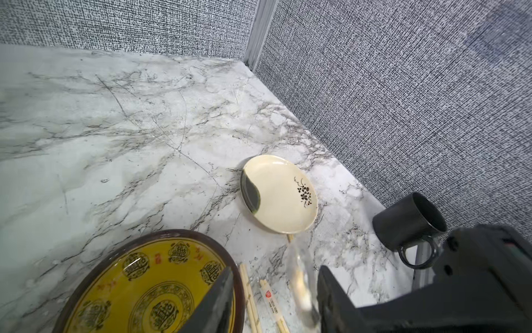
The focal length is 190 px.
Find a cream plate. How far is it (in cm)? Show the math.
Position in the image: (276, 186)
Endpoints: (249, 160), (307, 227)
Span in pixels = √((307 − 249)² + (227 − 160)²) = 89 px
Real span ≈ 14.6 cm
Distance from the camera = focal length × real span / span in pixels = 190 × 14.6 / 89 = 31.2 cm
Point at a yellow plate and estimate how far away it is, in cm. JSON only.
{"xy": [143, 290], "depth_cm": 17.8}
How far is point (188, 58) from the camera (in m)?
0.458
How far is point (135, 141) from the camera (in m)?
0.266
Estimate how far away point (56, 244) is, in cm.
17.2
